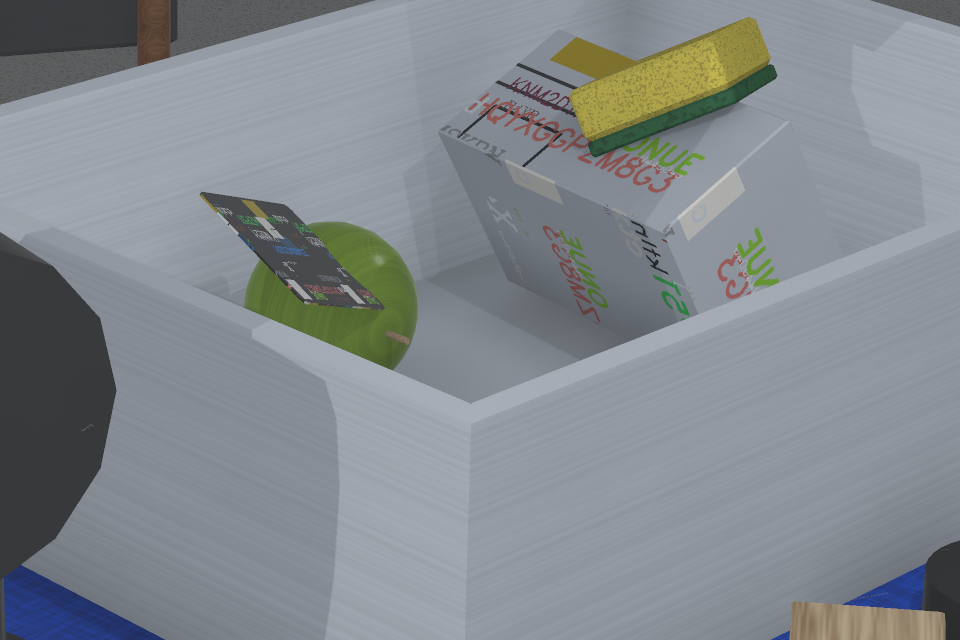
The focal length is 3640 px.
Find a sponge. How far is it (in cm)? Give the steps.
Location: (673, 86)
Endpoints: (660, 52), (687, 121)
Span in pixels = √((687 - 660)² + (121 - 52)²) = 74 px
True span ≈ 2.7 cm
Distance = focal length · true span / span in pixels = 3640 · 2.7 / 74 = 132.8 cm
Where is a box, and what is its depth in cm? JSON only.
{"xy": [635, 200], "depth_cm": 130.6}
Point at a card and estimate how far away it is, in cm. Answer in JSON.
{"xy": [292, 252], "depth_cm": 126.4}
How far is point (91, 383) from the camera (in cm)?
98.1
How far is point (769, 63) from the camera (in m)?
1.445
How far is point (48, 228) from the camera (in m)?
1.165
